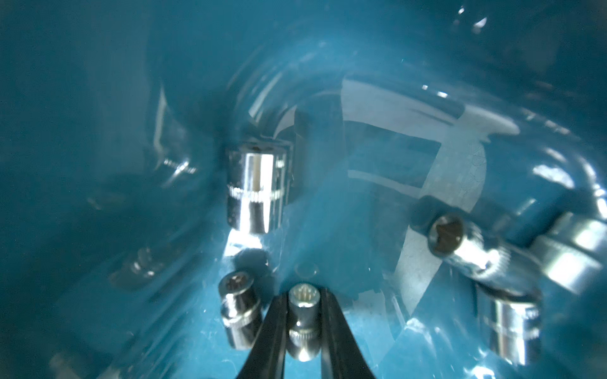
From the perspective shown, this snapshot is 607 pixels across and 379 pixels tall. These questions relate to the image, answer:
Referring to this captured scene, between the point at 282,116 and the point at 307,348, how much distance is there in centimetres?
8.4

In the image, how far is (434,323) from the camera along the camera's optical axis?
95mm

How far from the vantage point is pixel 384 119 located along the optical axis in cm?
7.5

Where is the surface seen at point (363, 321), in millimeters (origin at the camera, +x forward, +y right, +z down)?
(98, 29, 59)

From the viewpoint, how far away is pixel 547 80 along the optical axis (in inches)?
2.62

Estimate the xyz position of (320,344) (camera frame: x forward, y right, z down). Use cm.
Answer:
(8.7, 0.8, 6.0)

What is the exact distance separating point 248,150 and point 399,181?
55mm

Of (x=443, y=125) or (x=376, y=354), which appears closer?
(x=443, y=125)

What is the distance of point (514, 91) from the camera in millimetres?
68

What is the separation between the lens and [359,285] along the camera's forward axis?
9.3 cm

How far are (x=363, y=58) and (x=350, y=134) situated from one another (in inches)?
0.91

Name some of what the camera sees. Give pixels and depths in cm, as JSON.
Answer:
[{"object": "small chrome steel socket", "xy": [303, 323], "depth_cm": 8.3}]

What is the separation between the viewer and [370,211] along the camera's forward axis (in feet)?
0.273

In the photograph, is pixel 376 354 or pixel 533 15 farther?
pixel 376 354

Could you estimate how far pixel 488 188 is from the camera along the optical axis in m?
0.078

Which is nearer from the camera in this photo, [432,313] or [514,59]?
[514,59]

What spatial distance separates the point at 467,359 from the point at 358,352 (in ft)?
0.252

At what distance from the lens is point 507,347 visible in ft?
0.261
